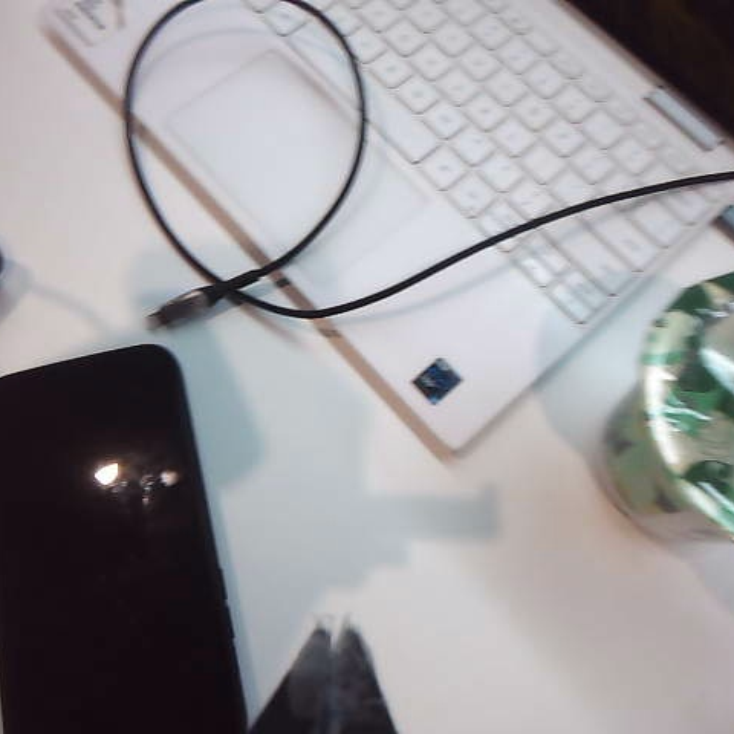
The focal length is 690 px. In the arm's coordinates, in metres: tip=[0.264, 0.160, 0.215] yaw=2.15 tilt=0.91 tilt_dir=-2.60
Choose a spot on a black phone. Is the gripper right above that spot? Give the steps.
Black phone: pixel (113, 620)
Where the gripper would land: (351, 628)
Offset right in the picture ≈ -0.087 m
Offset up in the picture ≈ 0.001 m
Picture right, in the arm's axes = (cos(yaw), sin(yaw)) = (cos(2.15), sin(2.15)) = (-0.547, 0.837)
Picture up, in the arm's axes = (-sin(yaw), cos(yaw)) = (-0.837, -0.547)
Move = offset right · picture right + offset up · picture up = -0.087 · (-0.547, 0.837) + 0.001 · (-0.837, -0.547) = (0.047, -0.073) m
Target = tip + move = (0.264, 0.160) + (0.047, -0.073) = (0.311, 0.087) m
Distance to move = √(0.047² + (-0.073)²) = 0.087 m
Lined up (within 0.02 m)? 0.087 ≥ 0.02, so no
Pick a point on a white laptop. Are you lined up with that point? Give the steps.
White laptop: pixel (511, 113)
Where the gripper would land: (351, 628)
Offset right in the picture ≈ 0.067 m
Offset up in the picture ≈ 0.237 m
Picture right, in the arm's axes = (cos(yaw), sin(yaw)) = (cos(2.15), sin(2.15)) = (-0.547, 0.837)
Picture up, in the arm's axes = (-sin(yaw), cos(yaw)) = (-0.837, -0.547)
Move = offset right · picture right + offset up · picture up = 0.067 · (-0.547, 0.837) + 0.237 · (-0.837, -0.547) = (-0.235, -0.074) m
Target = tip + move = (0.264, 0.160) + (-0.235, -0.074) = (0.029, 0.086) m
Distance to move = √((-0.235)² + (-0.074)²) = 0.246 m
Lined up (within 0.02 m)? 0.246 ≥ 0.02, so no
